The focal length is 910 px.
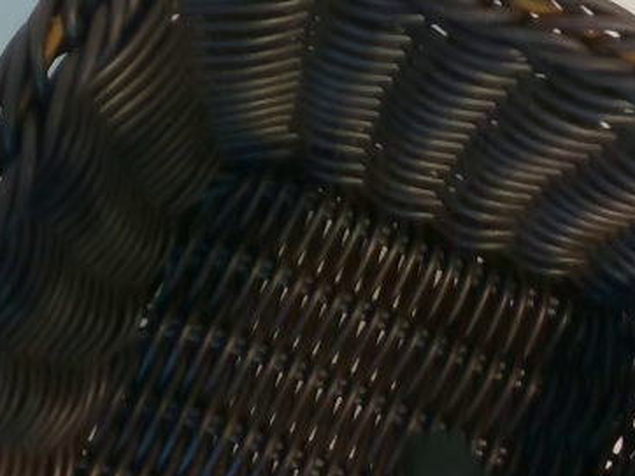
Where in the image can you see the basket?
(293, 318)

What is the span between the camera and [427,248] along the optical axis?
0.926ft

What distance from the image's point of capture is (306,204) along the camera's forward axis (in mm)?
280

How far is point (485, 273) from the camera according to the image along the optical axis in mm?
285

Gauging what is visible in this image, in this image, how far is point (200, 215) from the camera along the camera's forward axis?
275mm

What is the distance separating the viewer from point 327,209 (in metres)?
0.280

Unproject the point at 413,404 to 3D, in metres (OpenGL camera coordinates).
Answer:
(0.029, -0.050, -0.280)

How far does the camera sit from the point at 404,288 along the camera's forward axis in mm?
282

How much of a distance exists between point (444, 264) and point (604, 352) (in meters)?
0.056

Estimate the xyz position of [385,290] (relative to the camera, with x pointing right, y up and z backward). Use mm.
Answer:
(21, -16, -281)

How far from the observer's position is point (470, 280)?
0.933 ft

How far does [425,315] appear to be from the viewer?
283 mm
